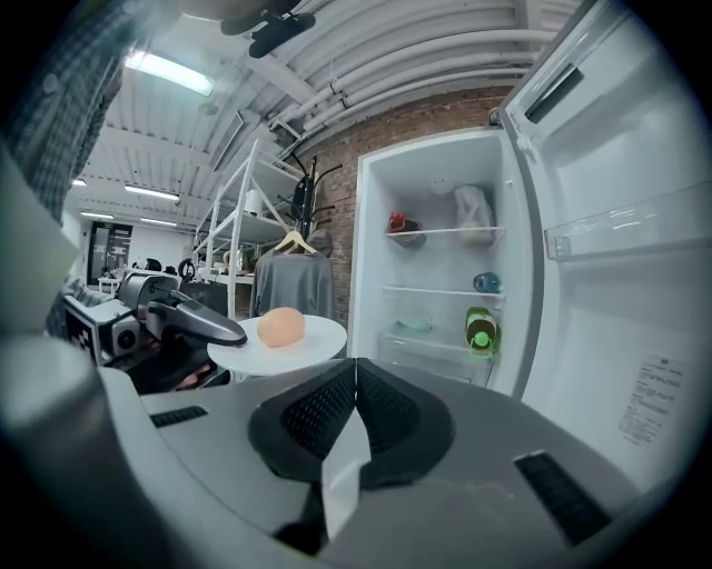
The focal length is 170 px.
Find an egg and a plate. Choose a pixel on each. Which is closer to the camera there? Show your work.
Egg: pixel (280, 326), depth ≈ 15.9 cm
Plate: pixel (314, 337), depth ≈ 18.5 cm
Compare the depths: 15.9 < 18.5
Answer: egg
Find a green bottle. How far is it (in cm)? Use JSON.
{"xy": [481, 330], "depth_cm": 41.2}
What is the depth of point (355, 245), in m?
0.528
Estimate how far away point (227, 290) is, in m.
0.900
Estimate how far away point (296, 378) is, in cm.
7.7
